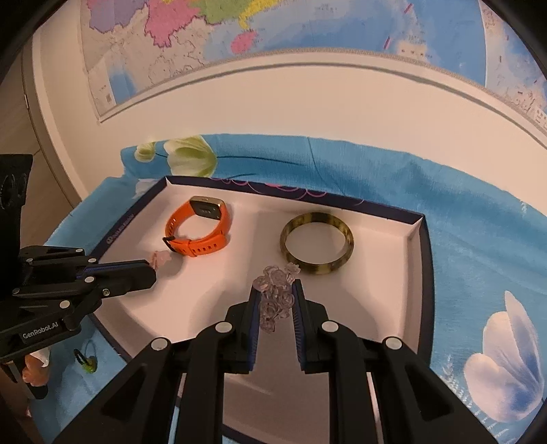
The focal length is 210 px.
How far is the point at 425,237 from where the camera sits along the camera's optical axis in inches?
5.26

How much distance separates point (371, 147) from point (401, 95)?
0.074 meters

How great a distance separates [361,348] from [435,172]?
0.706ft

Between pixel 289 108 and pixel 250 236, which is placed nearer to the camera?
pixel 250 236

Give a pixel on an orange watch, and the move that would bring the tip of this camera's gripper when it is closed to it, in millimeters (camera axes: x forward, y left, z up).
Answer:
(198, 229), offset (77, 79, 44)

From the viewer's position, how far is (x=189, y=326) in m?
0.138

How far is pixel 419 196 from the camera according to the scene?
195 mm

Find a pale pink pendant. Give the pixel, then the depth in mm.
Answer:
[162, 260], 151 mm

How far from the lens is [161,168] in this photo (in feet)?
1.142

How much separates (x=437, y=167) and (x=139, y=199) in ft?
1.165

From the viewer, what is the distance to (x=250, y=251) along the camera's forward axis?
0.590 ft

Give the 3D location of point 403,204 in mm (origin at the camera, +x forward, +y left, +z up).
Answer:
(208, -149, 37)

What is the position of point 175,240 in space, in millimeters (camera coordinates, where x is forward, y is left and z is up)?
(175, 90, -4)

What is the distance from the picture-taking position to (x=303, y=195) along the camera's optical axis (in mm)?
186

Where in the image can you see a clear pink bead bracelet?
[275,290]

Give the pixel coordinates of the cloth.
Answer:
(479,239)

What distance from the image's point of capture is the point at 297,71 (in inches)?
7.07

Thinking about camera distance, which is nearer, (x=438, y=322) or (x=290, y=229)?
(x=438, y=322)

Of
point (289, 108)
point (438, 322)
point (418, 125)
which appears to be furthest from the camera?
point (289, 108)

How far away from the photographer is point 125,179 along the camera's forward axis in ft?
1.122

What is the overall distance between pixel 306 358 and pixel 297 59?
0.852 feet

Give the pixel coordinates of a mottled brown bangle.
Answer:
[316,248]
